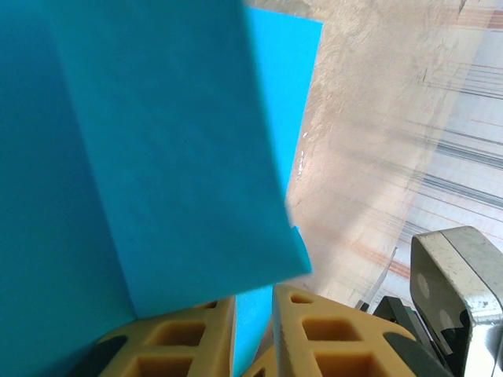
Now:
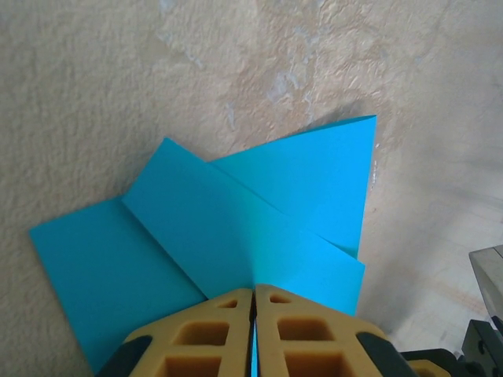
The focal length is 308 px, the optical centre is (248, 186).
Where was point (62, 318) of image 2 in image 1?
out of view
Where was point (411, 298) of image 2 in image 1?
[329, 271]
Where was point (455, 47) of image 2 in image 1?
[386, 26]
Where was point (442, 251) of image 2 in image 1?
[358, 225]
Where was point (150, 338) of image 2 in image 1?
on the gripper
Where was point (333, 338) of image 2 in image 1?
on the gripper
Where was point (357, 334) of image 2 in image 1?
on the gripper
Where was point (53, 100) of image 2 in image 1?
out of view
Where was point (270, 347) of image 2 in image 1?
on the gripper
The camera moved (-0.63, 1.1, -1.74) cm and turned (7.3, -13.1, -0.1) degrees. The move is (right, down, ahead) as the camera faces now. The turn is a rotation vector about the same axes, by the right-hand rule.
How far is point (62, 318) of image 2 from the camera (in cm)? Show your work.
Match in image 1: out of view, so can't triangulate
Depth by eye ≈ 5.9 cm
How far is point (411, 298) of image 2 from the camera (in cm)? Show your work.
Match in image 1: (329, 271)
Lens distortion: small
With the camera's turn undone = (329, 271) rotated by (-7.3, 13.1, 0.1) degrees = (417, 326)
Disparity in y = 326 - 298 = 28 px
Pixels from centre = 326 - 186 = 140 px
Depth = (focal length * move down - pixels from centre * move ahead) / disparity = (308 * 1.1 - 140 * (-1.74)) / 28 = (338.8 - (-243.6)) / 28 = 582.4 / 28 = 20.8 cm
